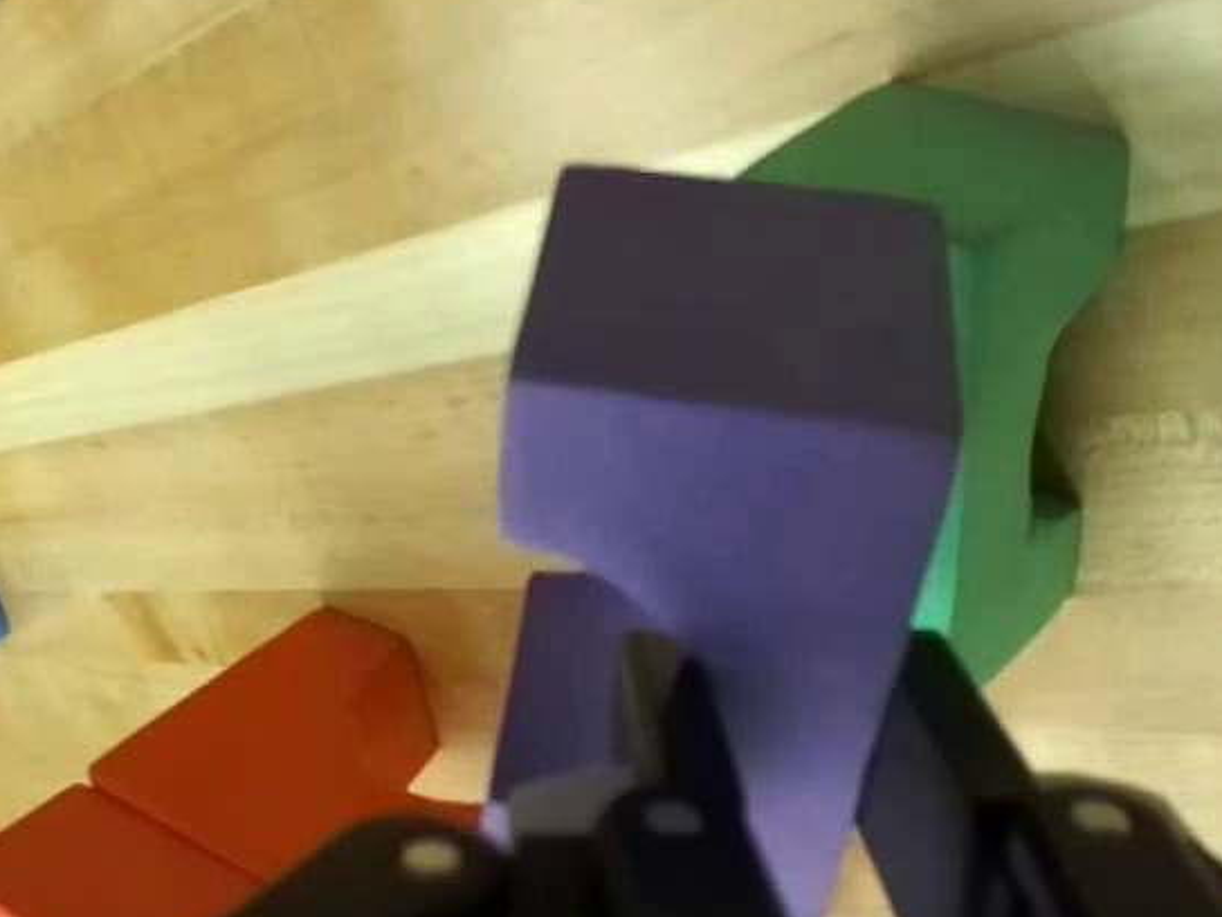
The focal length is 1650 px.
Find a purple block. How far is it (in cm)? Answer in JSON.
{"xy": [731, 385], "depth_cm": 14.8}
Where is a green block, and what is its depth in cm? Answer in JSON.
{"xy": [1009, 171], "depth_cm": 19.8}
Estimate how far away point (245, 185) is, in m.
0.347
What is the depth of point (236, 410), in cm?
39.5
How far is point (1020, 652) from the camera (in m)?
0.259
